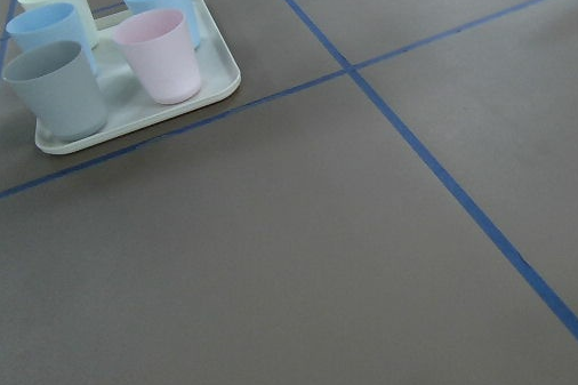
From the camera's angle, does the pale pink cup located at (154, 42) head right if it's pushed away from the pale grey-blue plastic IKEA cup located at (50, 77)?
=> Yes
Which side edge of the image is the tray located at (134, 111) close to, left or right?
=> Left
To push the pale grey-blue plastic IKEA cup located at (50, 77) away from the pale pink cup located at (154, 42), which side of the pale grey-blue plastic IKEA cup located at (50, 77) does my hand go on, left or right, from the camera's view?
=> Right
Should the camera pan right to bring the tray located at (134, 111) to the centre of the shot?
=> No
